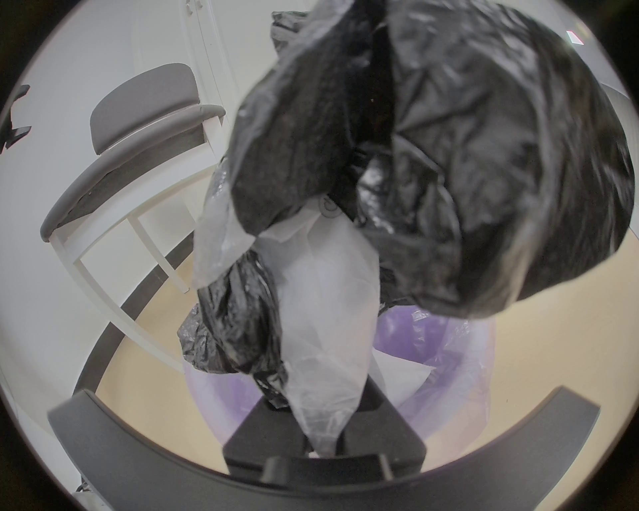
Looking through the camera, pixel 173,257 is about 756 millimetres away.
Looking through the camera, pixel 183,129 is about 161 millimetres away.
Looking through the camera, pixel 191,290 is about 587 millimetres away.
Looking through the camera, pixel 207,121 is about 183 millimetres away.
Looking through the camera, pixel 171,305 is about 532 millimetres away.
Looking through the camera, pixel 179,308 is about 509 millimetres away.
